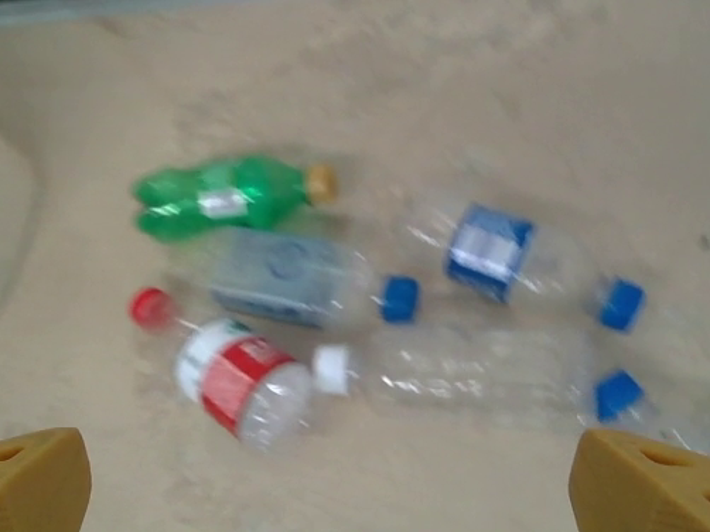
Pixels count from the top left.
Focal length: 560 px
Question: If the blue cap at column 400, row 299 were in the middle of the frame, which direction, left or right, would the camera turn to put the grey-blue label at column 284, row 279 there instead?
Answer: left

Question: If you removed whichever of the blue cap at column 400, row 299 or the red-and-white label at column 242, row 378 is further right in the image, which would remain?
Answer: the red-and-white label

